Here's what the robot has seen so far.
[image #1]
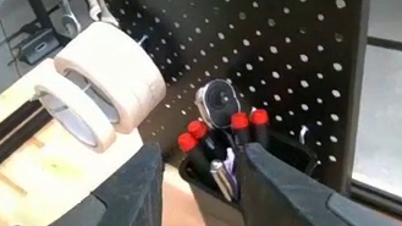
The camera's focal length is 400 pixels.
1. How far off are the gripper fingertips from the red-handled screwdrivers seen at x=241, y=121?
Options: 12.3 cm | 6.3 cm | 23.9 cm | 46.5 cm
23.9 cm
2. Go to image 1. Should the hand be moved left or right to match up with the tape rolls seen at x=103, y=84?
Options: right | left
left
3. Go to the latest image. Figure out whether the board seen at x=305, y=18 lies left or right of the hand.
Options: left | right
right
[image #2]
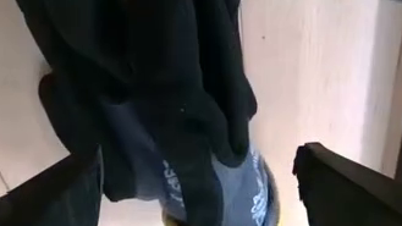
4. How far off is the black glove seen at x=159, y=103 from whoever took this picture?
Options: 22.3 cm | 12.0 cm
12.0 cm
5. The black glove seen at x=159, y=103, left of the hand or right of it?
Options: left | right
left
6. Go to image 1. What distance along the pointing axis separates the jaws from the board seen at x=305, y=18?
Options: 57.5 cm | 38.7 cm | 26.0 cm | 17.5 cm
17.5 cm
